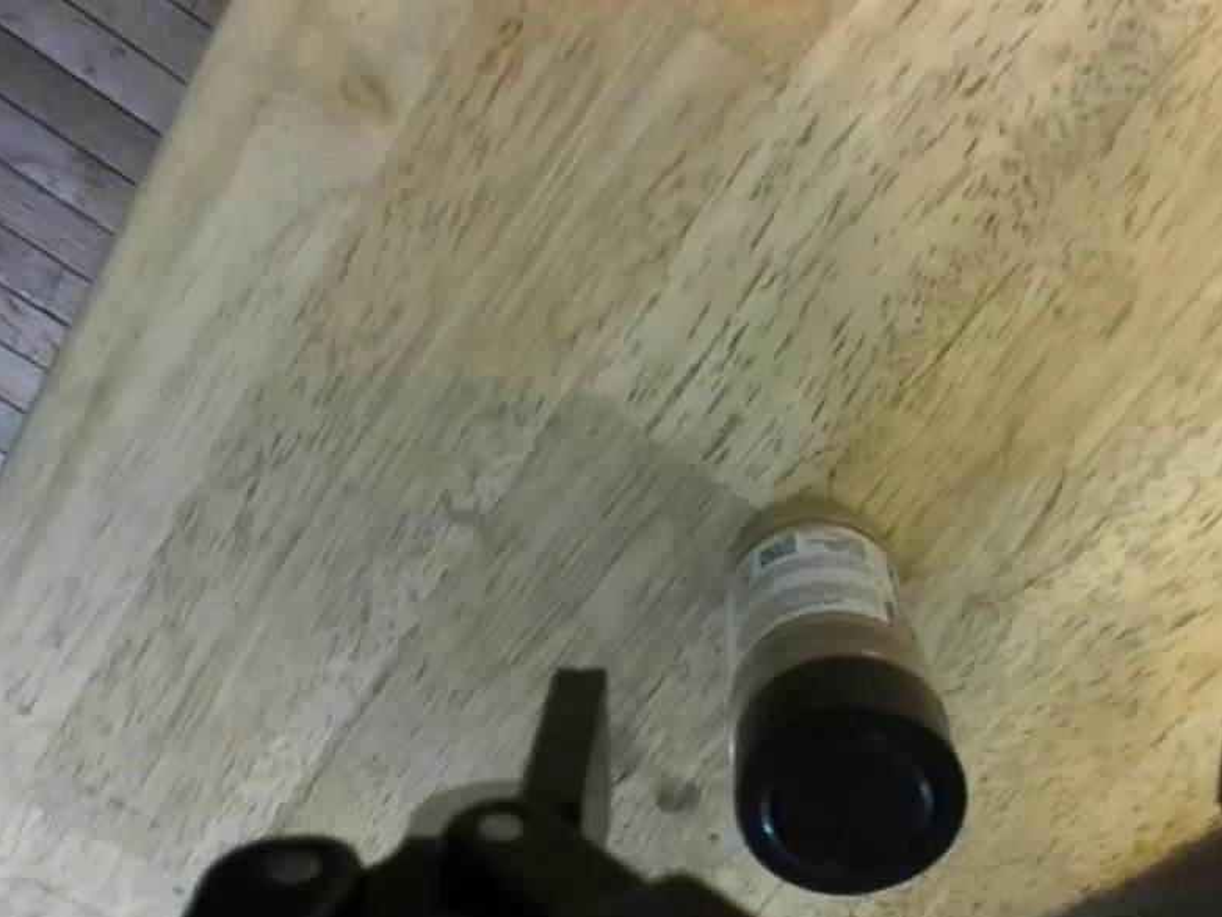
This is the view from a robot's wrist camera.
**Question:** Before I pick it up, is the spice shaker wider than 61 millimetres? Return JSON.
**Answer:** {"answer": false}

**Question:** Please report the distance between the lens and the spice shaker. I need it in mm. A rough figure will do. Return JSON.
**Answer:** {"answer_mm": 212}

